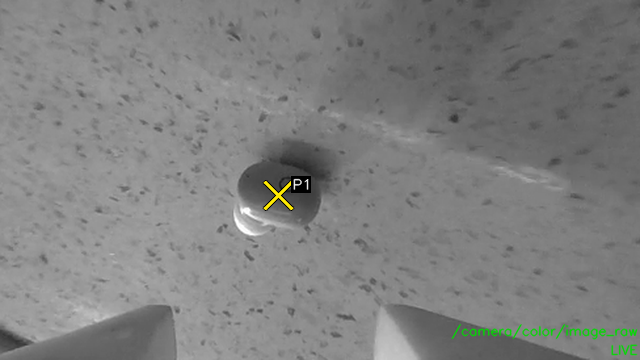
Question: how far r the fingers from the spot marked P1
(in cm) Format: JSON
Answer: {"value_cm": 3.8}

